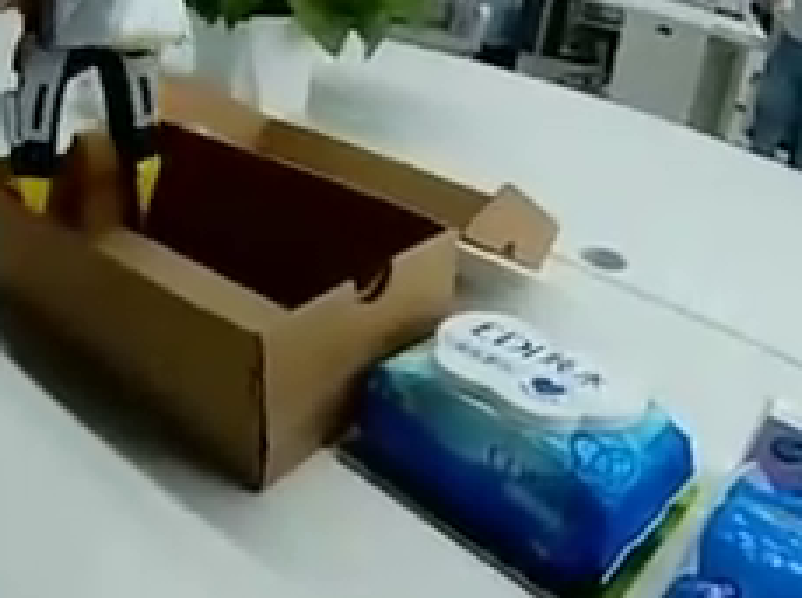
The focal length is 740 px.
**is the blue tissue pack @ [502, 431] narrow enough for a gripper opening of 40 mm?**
No

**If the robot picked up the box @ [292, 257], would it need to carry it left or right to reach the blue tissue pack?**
Right

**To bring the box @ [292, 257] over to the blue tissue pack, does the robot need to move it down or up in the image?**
Down

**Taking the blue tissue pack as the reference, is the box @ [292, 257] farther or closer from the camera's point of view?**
Farther

